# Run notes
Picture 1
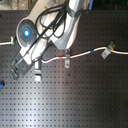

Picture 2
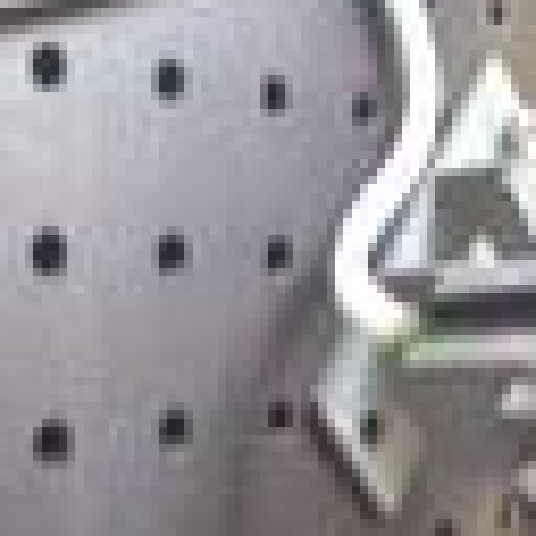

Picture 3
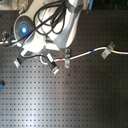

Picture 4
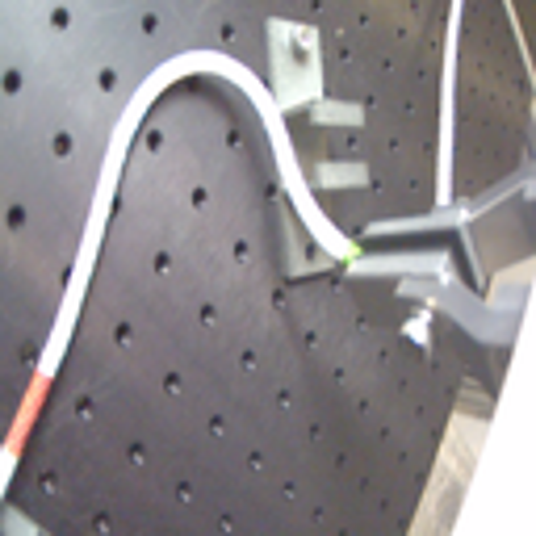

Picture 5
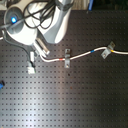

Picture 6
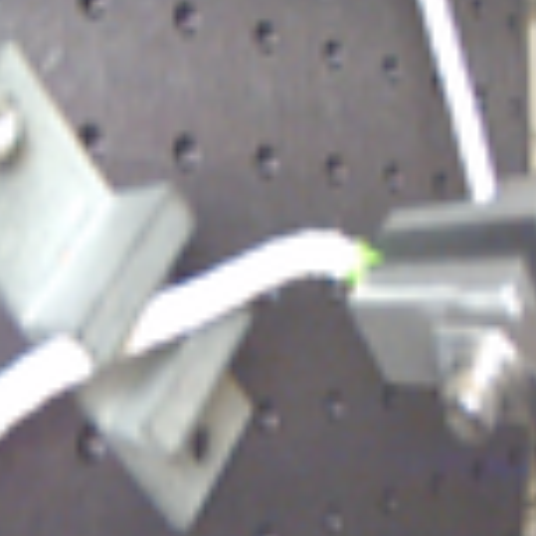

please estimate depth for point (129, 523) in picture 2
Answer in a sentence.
Measured from the camera, point (129, 523) in picture 2 is 154 millimetres away.
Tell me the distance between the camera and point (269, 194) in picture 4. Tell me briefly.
Point (269, 194) in picture 4 sits 195 millimetres from the camera.
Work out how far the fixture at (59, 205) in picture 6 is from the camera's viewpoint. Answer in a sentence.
The image puts the fixture at (59, 205) in picture 6 at a depth of 148 millimetres.
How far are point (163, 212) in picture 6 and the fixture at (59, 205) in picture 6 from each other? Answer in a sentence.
The straight-line distance between point (163, 212) in picture 6 and the fixture at (59, 205) in picture 6 is 28 millimetres.
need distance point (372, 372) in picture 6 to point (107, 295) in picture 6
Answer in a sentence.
The distance of point (372, 372) in picture 6 from point (107, 295) in picture 6 is about 106 millimetres.
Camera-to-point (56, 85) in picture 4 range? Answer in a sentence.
Along the camera's viewing axis, point (56, 85) in picture 4 is 135 millimetres out.
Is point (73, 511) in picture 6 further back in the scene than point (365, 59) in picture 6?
No.
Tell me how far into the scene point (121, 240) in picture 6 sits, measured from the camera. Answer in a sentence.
Point (121, 240) in picture 6 appears at a camera distance of 135 millimetres.
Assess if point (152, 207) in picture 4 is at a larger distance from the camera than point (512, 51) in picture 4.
No.
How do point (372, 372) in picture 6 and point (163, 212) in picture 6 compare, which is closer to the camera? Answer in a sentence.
Comparing point (372, 372) in picture 6 with point (163, 212) in picture 6, the nearer to the camera is point (163, 212) in picture 6.
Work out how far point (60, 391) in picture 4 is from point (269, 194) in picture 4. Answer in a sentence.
Taking depth into account, point (60, 391) in picture 4 and point (269, 194) in picture 4 are 108 millimetres apart.
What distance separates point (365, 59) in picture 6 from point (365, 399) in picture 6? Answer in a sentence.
As the crow flies, point (365, 59) in picture 6 to point (365, 399) in picture 6 is 75 millimetres.
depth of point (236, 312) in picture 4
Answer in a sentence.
Point (236, 312) in picture 4 lies at roughly 180 millimetres from the camera.
